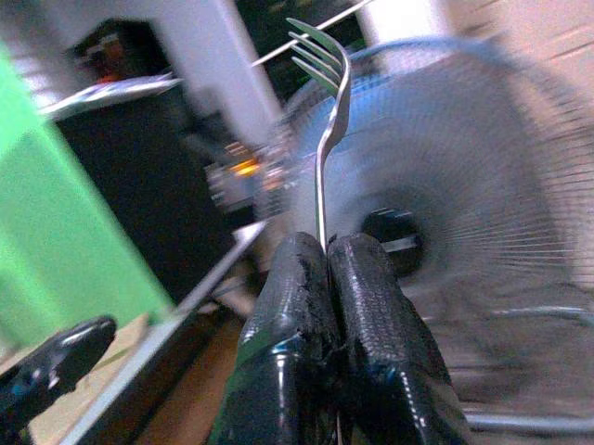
[INFO] the surface at (436,136) → the surface at (414,152) length (cm): 3
[INFO] the surface at (360,290)-to-surface at (414,152) depth gap (cm): 37
[INFO] nearest pick (the surface at (379,333), the surface at (417,117)): surface at (379,333)
[INFO] the surface at (356,268) depth (cm): 8
[INFO] camera depth of the surface at (436,136) (cm): 43
[INFO] 3D distance between the surface at (379,333) and the surface at (356,268) (cm): 2
